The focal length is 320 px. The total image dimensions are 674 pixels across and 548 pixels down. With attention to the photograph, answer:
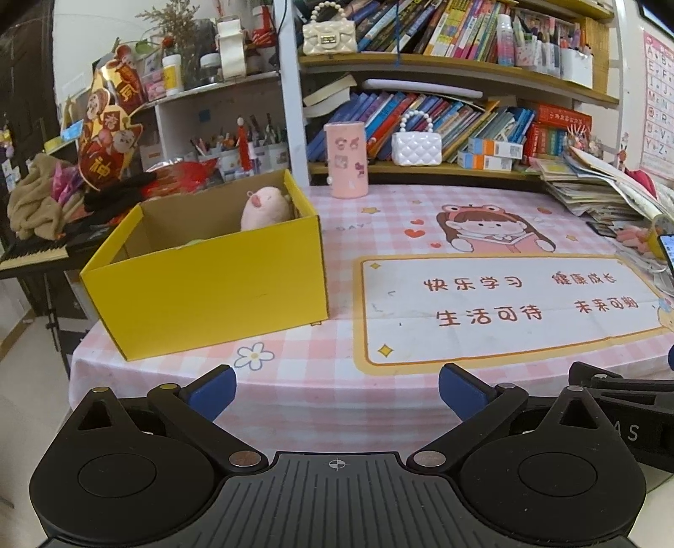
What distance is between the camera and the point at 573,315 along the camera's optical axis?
309 mm

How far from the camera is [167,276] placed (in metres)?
0.253

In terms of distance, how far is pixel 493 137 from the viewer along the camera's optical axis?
2.333 ft

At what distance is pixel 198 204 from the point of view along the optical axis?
421mm

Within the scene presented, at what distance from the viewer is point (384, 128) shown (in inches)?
28.79

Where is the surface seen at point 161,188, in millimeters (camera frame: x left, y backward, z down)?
(452, -682, -260)

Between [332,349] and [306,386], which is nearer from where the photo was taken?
[306,386]

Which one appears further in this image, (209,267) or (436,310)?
(436,310)

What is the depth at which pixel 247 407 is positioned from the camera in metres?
0.284

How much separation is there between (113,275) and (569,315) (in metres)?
0.497

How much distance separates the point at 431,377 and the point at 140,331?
288 mm

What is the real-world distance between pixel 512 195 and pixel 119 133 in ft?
3.467

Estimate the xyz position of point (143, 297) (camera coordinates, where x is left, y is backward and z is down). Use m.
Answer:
(0.185, -0.257, 0.007)

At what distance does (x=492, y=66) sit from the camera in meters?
0.558

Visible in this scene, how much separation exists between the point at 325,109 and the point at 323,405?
2.249 feet

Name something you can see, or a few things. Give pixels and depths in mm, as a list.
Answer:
- pink cylinder cup (345, 159): 608 mm
- pink plush pig (264, 208): 382 mm
- yellow cardboard box (211, 291): 276 mm

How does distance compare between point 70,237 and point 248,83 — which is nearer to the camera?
point 70,237

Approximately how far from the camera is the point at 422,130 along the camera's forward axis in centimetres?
71.0
